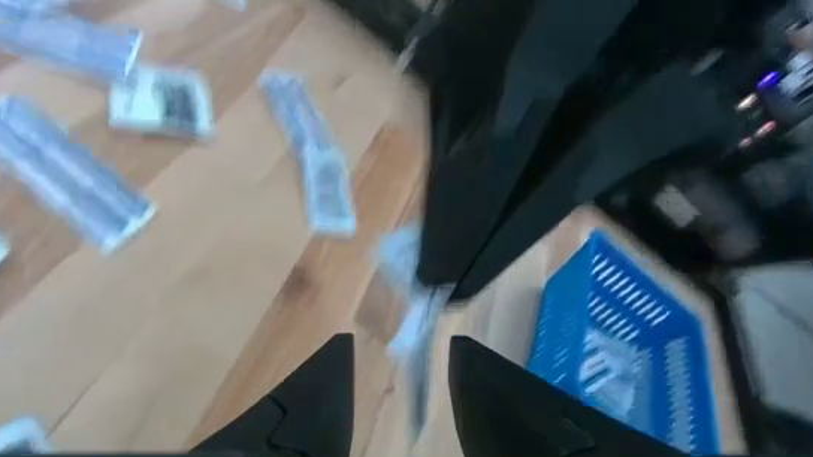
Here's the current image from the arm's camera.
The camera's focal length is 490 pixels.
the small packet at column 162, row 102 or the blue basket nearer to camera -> the small packet
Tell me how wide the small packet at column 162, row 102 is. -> 57 mm
